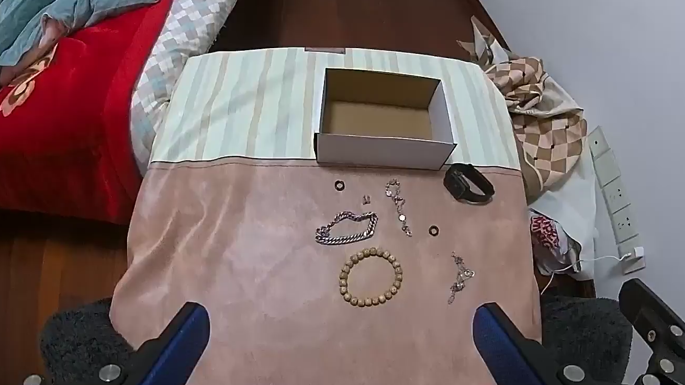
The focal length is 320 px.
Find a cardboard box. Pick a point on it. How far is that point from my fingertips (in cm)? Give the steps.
Where the fingertips would meet: at (339, 295), depth ≈ 13.1 cm
Cardboard box: at (378, 119), depth ≈ 46.5 cm
Ahead = object depth − fingertip depth = 46.5 − 13.1 = 33.4 cm
Right of the fingertips ≈ 5.9 cm
Down from the fingertips ≈ -17.3 cm
Total distance = √(ahead² + right² + down²) = √(33.4² + 5.9² + (-17.3)²) = 38.1 cm
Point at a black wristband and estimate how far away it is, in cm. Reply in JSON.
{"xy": [457, 178], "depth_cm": 40.5}
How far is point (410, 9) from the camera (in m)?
1.293
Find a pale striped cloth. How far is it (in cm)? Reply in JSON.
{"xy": [253, 104], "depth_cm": 46.4}
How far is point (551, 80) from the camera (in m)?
0.808
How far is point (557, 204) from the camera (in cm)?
72.9
